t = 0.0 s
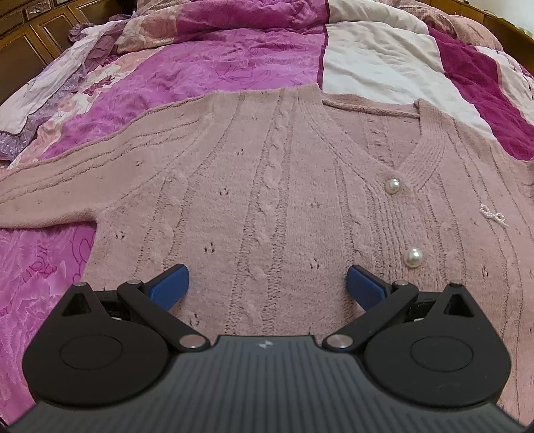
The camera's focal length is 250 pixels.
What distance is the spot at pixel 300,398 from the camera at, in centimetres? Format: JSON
{"value_cm": 4.0}
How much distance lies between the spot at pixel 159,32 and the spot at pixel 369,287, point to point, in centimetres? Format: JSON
{"value_cm": 75.0}
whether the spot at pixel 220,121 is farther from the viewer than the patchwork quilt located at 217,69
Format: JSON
{"value": false}
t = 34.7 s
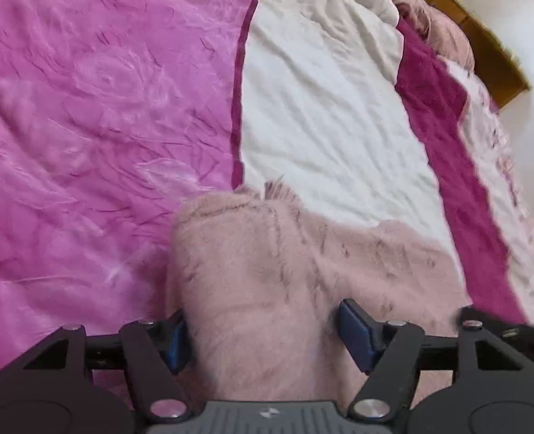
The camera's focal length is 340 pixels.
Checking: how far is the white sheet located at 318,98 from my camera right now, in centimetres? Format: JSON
{"value_cm": 37.3}
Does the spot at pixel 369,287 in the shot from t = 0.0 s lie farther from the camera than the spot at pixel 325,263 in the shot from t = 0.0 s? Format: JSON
{"value": false}
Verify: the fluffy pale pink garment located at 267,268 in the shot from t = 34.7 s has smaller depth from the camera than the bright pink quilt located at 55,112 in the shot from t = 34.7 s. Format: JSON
{"value": true}
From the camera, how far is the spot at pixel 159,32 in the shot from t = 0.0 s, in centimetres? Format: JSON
{"value_cm": 51.5}
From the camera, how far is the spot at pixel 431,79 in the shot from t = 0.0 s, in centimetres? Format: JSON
{"value_cm": 33.0}
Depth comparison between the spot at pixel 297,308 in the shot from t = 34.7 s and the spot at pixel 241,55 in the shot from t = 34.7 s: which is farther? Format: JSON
{"value": "spot at pixel 241,55 in the shot from t = 34.7 s"}
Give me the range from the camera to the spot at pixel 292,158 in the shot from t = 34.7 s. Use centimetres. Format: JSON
{"value_cm": 29.6}
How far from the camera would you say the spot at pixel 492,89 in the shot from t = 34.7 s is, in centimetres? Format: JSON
{"value_cm": 180.7}
